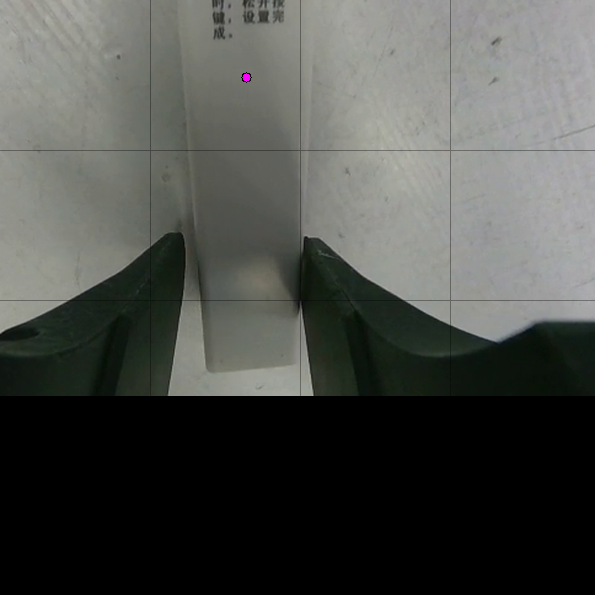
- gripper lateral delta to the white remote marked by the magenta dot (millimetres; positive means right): 2
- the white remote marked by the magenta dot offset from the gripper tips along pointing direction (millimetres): 7
